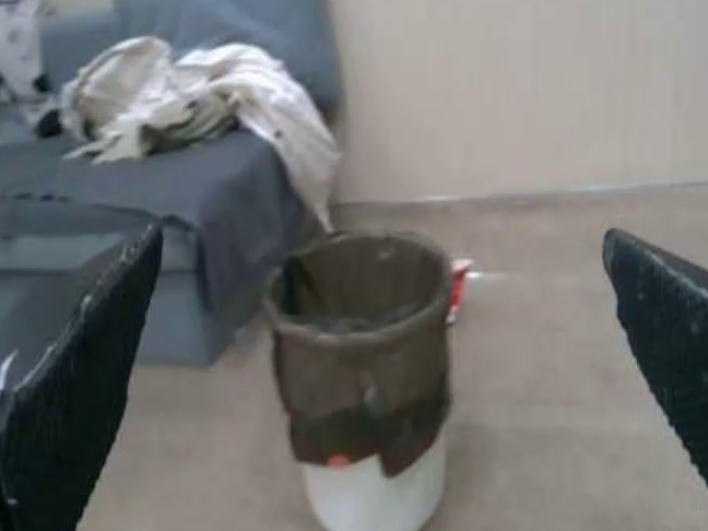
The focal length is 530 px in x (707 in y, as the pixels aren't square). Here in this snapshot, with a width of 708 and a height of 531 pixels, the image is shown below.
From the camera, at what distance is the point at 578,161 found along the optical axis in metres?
1.519

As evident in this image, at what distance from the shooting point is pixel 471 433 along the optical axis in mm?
830

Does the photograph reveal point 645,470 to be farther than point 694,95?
No

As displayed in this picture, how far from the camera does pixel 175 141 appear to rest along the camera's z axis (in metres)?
1.241

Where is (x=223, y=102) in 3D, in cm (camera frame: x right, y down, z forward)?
(-31.6, -29.6, 128.1)

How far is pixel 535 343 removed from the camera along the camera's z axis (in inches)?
39.16

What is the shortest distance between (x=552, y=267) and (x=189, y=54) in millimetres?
1036

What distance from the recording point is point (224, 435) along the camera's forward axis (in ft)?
2.926

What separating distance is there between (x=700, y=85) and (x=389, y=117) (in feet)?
2.620

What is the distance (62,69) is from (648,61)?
1679 mm

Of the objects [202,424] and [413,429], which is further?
[202,424]

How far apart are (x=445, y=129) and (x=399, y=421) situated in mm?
1070

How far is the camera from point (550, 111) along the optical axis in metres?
1.496

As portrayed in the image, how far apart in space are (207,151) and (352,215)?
0.534 meters

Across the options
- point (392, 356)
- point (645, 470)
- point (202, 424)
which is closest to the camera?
point (392, 356)

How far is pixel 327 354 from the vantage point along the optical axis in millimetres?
580

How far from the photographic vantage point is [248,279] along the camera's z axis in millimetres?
1114

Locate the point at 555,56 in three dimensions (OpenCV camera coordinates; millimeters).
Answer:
(537, -419, 1453)

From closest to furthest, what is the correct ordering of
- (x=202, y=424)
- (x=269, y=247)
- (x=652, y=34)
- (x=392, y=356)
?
(x=392, y=356) < (x=202, y=424) < (x=269, y=247) < (x=652, y=34)

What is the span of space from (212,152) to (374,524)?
756 millimetres

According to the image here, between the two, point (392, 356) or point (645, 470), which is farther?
point (645, 470)

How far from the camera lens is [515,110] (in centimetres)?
151.3

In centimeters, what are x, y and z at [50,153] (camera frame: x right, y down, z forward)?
(-81.6, -22.6, 139.4)
